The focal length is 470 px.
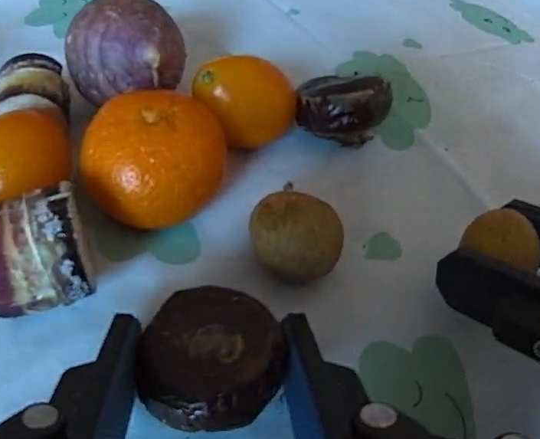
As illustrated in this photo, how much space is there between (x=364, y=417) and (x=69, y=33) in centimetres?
15.6

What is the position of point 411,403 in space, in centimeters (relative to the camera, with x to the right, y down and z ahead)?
(4.1, 5.1, 12.0)

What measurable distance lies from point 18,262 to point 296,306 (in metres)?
0.078

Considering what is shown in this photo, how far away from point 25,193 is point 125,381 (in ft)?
0.188

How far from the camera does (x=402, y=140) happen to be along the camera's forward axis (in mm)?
186

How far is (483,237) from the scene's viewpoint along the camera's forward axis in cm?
12.1

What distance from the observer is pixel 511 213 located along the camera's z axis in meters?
0.124

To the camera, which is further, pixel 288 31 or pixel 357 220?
pixel 288 31

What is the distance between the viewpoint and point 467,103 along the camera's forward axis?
0.210 meters

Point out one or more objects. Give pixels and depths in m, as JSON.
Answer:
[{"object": "dark wrinkled fruit", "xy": [343, 109], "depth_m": 0.158}, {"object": "dark brown round fruit", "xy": [211, 352], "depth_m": 0.101}, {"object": "tan longan", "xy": [296, 230], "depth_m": 0.128}, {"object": "purple round fruit", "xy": [123, 47], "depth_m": 0.149}]

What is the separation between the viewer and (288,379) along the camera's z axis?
104 mm

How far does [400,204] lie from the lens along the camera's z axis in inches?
6.45

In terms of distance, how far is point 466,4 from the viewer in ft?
0.967

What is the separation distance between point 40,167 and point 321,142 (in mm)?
104

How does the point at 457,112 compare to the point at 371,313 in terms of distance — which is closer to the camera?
the point at 371,313

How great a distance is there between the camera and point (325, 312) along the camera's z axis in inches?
5.32

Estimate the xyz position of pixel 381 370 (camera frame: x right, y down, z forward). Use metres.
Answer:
(0.032, 0.042, 0.125)

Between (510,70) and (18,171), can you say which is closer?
(18,171)
